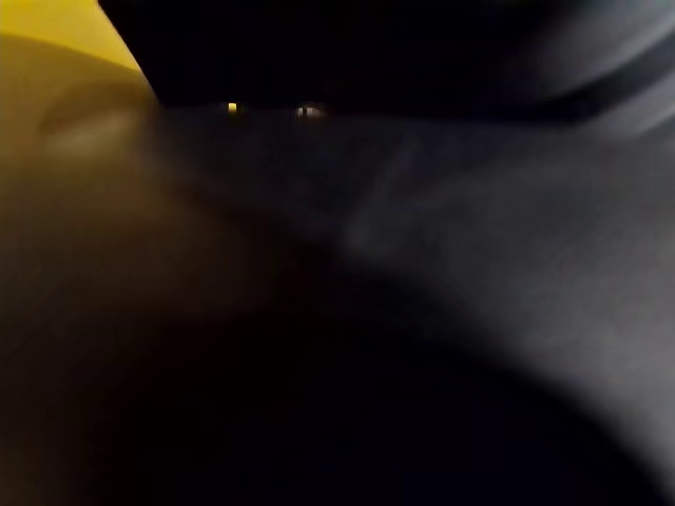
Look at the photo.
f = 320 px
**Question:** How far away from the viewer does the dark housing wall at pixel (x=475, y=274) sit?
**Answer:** About 0.07 meters from the camera.

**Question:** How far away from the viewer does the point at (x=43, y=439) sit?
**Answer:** About 0.04 meters from the camera.

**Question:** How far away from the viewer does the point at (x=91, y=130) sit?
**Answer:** About 0.07 meters from the camera.

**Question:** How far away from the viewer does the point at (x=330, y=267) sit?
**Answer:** About 0.07 meters from the camera.

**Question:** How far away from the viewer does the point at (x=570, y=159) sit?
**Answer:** About 0.08 meters from the camera.

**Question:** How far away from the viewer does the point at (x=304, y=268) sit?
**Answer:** About 0.07 meters from the camera.

